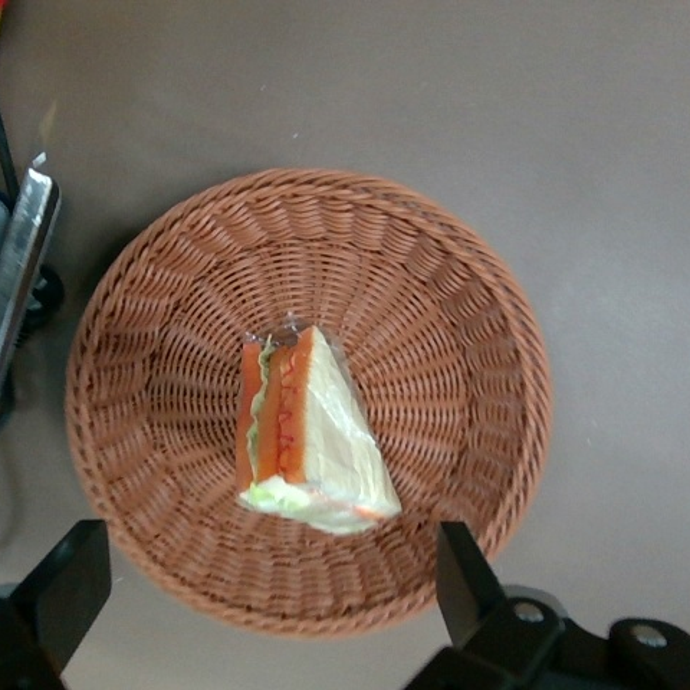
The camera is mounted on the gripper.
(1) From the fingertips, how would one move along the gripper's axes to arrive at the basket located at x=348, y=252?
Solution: right 3.2 cm, then up 8.3 cm, then forward 21.2 cm
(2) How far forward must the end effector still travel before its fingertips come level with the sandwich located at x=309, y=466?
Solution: 9.4 cm
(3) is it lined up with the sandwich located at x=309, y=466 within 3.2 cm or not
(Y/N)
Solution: Y
